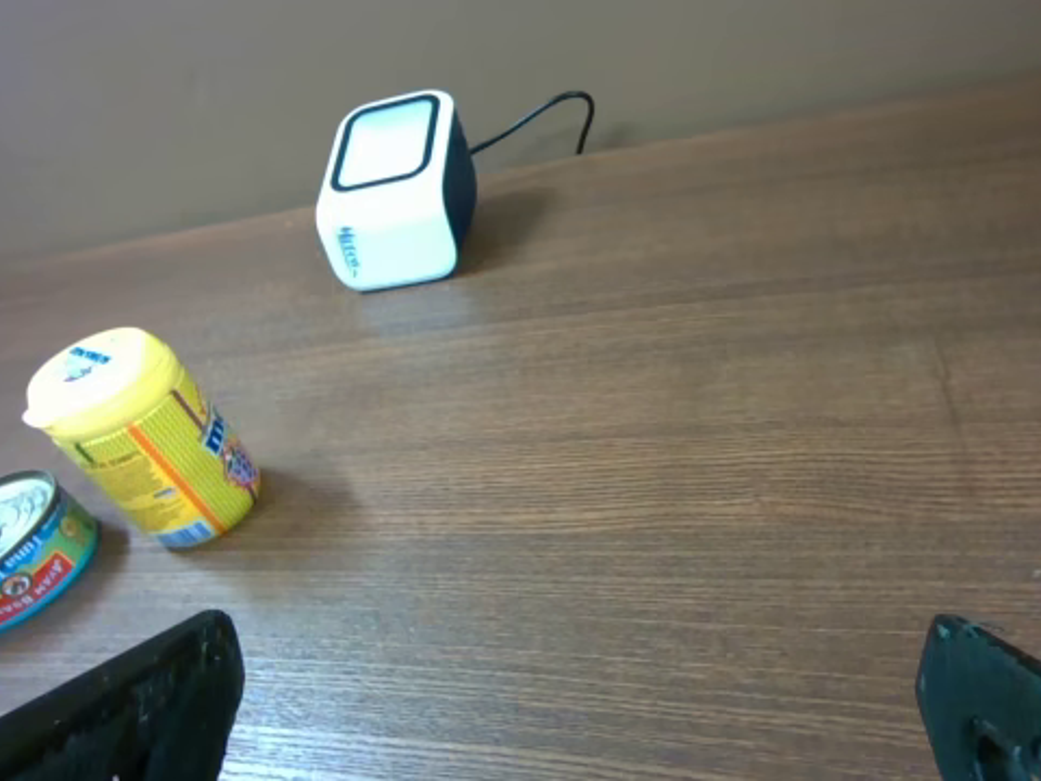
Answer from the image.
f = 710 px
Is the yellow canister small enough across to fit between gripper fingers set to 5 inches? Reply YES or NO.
YES
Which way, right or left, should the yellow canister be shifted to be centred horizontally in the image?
right
